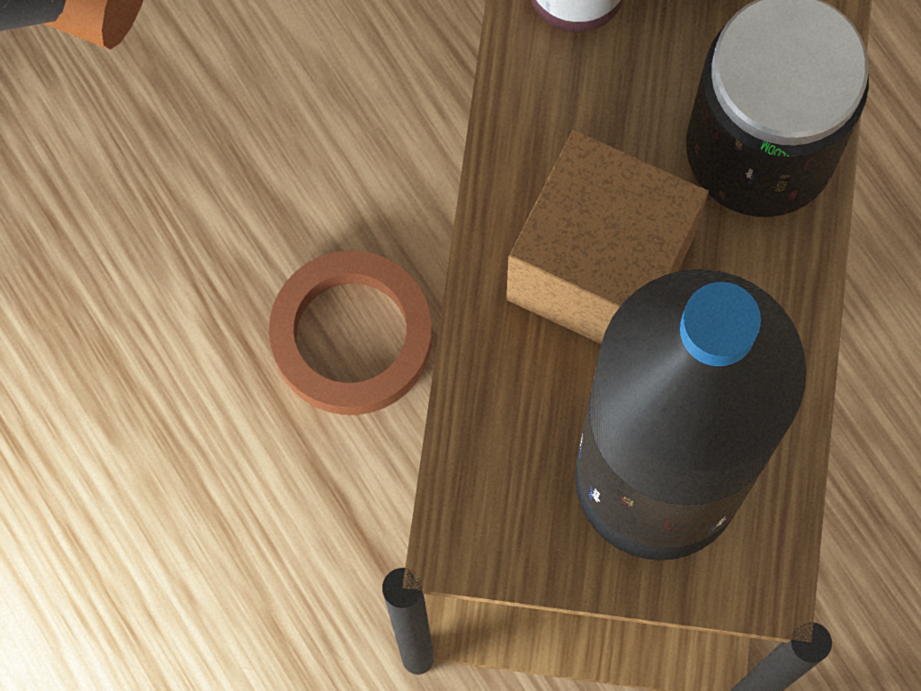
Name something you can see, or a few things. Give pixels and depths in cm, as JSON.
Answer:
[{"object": "bottle", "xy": [685, 410], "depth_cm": 89.3}]

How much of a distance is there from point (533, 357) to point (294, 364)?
0.332 m

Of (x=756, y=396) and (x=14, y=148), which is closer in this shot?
(x=756, y=396)

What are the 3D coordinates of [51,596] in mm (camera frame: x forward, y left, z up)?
(1453, 270, -166)

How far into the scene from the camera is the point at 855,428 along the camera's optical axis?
1478 millimetres

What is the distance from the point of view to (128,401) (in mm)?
1486

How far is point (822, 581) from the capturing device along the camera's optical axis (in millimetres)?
1451

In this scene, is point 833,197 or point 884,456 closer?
point 833,197

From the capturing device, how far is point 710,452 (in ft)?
2.985

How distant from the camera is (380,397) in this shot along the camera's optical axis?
1461 millimetres

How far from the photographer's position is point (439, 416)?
45.82 inches

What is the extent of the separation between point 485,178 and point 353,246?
32.8 cm

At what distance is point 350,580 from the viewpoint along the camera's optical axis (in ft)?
4.770

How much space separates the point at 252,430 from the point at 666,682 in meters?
0.323

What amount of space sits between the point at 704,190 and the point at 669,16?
0.153 m

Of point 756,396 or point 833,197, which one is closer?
point 756,396

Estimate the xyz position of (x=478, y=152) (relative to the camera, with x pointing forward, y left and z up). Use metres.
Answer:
(1.201, -0.010, 0.106)

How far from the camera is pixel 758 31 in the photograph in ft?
3.565
